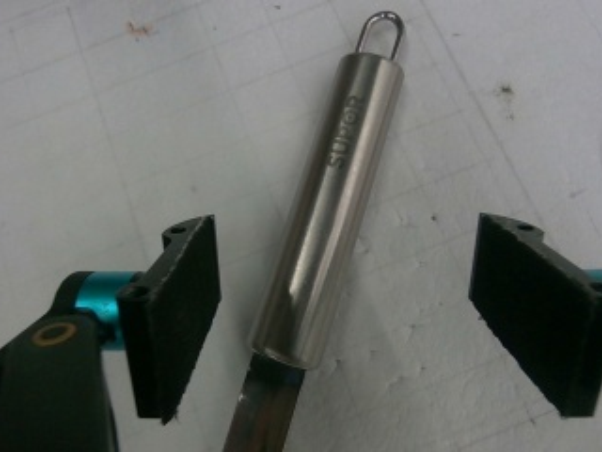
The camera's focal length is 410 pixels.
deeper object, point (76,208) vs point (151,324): point (76,208)
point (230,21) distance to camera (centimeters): 15
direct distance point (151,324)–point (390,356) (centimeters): 8
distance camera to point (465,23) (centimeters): 14
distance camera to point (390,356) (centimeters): 13
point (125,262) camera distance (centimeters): 14
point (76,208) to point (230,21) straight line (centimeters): 9
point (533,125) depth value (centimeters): 14
